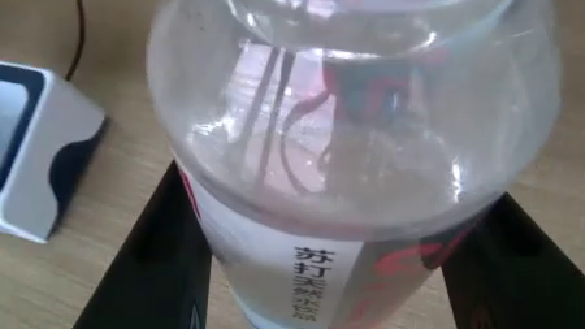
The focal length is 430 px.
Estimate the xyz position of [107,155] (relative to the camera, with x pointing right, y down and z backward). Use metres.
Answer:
(-0.145, -0.007, -0.327)

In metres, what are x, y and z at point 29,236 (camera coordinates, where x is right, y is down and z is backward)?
(-0.181, 0.049, -0.285)

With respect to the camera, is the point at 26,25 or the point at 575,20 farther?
the point at 26,25

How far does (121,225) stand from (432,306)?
0.216 m

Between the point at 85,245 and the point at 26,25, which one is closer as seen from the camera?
the point at 85,245

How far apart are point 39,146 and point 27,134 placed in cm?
1.1

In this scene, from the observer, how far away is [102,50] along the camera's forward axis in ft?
1.219

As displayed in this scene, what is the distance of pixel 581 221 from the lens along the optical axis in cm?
26.5

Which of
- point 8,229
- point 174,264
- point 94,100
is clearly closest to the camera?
point 174,264

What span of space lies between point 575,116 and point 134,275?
311 mm

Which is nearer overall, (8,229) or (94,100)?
(8,229)

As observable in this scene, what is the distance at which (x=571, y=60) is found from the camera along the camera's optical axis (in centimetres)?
30.7

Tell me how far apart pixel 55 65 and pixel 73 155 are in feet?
0.389

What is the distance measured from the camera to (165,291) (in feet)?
0.251

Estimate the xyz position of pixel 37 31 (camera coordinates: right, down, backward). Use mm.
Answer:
(-244, -127, -392)

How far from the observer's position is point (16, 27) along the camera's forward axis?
39.9 centimetres

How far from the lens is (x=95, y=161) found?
1.068 feet

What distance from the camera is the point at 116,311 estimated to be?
0.072 metres

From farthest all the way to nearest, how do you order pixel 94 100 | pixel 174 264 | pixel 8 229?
pixel 94 100
pixel 8 229
pixel 174 264

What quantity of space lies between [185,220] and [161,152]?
9.57 inches

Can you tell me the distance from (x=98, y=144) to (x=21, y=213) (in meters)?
0.081

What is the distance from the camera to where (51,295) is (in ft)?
0.948

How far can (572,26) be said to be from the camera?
0.318 meters
